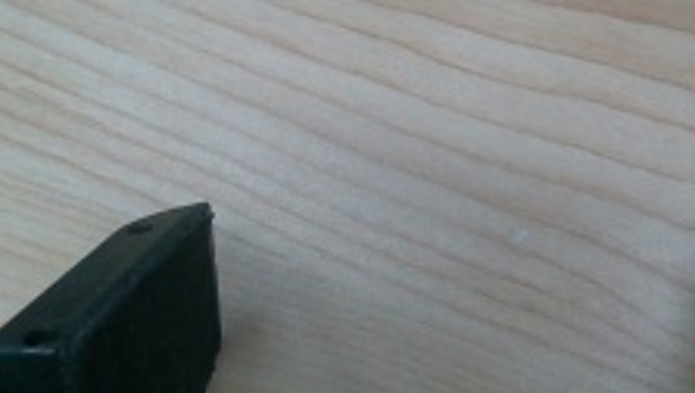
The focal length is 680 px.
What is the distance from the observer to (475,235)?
0.11m

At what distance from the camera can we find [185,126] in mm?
126

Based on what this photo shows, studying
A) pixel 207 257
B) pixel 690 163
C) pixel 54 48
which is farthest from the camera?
pixel 54 48

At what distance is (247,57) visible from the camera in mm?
132

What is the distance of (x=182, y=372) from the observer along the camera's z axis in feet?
0.27

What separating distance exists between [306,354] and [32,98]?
73mm

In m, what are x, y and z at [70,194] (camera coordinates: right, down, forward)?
(-0.047, 0.000, 0.121)

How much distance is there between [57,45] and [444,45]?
75mm

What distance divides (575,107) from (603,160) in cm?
1.2

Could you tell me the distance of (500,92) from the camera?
12.2 cm

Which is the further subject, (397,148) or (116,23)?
(116,23)

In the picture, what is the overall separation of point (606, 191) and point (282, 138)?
5.7 cm

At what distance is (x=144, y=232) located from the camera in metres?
0.08

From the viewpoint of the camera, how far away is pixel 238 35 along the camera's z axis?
0.443 feet

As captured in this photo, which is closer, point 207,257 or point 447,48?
point 207,257

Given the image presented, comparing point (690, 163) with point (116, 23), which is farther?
point (116, 23)

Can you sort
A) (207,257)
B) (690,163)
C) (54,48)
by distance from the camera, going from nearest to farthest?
1. (207,257)
2. (690,163)
3. (54,48)

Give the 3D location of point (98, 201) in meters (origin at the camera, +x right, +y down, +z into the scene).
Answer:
(-0.042, 0.001, 0.120)

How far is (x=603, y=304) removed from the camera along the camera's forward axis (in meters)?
0.10

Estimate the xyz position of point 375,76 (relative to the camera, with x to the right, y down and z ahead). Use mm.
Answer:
(6, -22, 127)

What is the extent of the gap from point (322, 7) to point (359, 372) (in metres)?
0.07

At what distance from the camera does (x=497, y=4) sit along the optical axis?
0.13 metres

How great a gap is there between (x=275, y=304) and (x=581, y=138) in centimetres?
5.9
